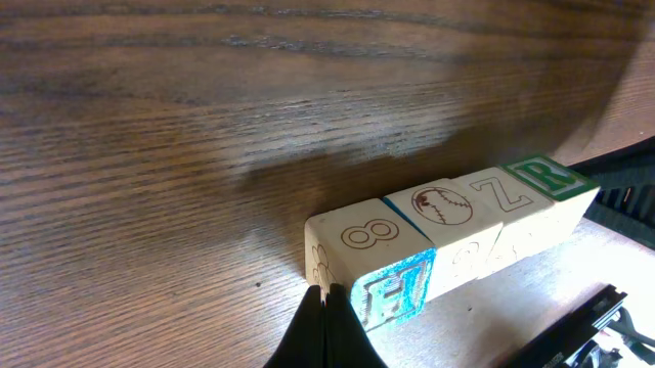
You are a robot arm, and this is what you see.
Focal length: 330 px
(1) If the picture were rotated 90 degrees to the left, would the pale block seen at [519, 205] sit above or below the faintly marked block seen at [369, 254]?
Solution: Above
(2) Would pulling the pale block seen at [519, 205] toward the faintly marked block seen at [369, 254] mean dragging it to the right in the image?
Solution: No
